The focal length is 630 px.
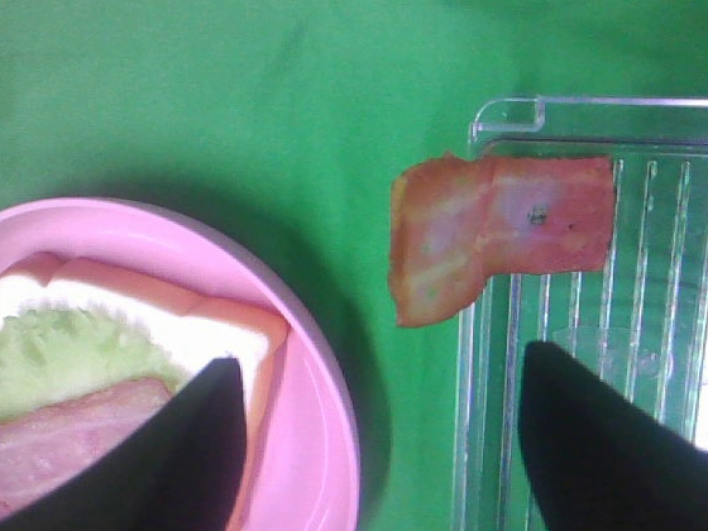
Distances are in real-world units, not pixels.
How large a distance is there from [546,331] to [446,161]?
0.110m

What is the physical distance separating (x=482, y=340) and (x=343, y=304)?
2.28 inches

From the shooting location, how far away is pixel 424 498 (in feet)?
0.905

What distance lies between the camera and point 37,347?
0.866 feet

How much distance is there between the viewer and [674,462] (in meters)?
0.079

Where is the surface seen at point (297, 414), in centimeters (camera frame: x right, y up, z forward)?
(-2.4, -6.3, 27.3)

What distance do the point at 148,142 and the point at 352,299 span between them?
0.108m

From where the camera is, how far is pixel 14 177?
0.284 metres

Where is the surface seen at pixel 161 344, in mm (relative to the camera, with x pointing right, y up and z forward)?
(-75, -31, 252)

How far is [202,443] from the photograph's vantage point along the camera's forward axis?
0.317 ft

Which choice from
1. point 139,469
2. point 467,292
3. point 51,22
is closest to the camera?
point 139,469

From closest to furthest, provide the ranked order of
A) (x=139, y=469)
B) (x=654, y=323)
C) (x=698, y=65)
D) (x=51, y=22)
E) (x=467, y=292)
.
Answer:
(x=139, y=469) → (x=467, y=292) → (x=698, y=65) → (x=654, y=323) → (x=51, y=22)

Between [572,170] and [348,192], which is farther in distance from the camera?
[348,192]

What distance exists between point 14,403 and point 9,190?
0.093 metres

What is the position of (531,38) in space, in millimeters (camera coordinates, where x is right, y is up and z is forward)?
(64, 81, 222)

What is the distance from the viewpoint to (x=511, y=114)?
228 mm

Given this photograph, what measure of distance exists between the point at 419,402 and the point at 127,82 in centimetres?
18.0

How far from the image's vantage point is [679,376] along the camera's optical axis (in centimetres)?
23.7

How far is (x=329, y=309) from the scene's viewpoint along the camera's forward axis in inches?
10.37

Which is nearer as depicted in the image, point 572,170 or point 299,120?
point 572,170

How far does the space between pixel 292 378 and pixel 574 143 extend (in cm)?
14.6

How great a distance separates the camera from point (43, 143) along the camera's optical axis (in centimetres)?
27.7
